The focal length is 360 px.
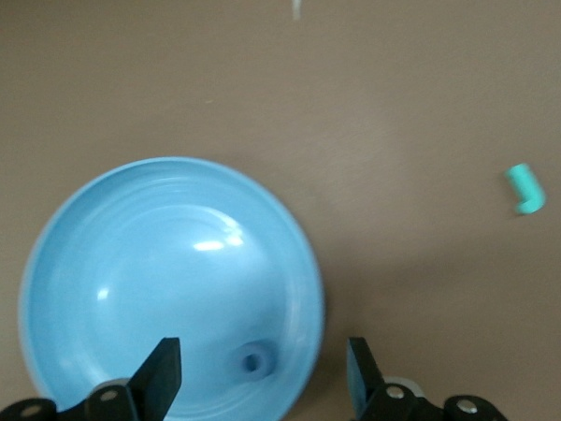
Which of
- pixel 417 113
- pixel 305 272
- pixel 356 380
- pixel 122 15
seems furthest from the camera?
pixel 122 15

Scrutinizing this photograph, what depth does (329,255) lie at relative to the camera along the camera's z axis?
25.3 centimetres

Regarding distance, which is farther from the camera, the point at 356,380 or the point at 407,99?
the point at 407,99

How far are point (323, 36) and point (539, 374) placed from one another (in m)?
0.277

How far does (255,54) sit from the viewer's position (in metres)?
0.268

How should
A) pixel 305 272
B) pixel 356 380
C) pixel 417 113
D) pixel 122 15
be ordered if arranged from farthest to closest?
pixel 122 15
pixel 417 113
pixel 305 272
pixel 356 380

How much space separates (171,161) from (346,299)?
15.2 cm

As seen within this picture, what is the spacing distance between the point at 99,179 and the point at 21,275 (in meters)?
0.101

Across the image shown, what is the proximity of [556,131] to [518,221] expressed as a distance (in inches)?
2.71

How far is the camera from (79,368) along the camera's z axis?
0.810 feet

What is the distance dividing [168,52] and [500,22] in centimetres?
24.3

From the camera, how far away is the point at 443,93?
0.255m

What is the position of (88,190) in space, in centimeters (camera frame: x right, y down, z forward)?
(-13.1, -1.4, 24.7)

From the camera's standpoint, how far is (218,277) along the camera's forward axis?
0.827ft

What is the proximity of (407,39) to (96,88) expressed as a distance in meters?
0.234

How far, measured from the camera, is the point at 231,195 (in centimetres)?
24.7

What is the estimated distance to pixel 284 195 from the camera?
0.259 meters

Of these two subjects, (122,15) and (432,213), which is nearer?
(432,213)

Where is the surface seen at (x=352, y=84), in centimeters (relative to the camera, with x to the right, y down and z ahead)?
(5.2, -9.1, 26.1)

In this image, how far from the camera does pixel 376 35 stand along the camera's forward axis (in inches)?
10.33

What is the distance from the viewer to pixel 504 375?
237 millimetres

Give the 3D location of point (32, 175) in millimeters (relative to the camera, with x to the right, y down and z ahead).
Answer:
(-188, -27, 275)

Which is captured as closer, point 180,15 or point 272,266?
point 272,266
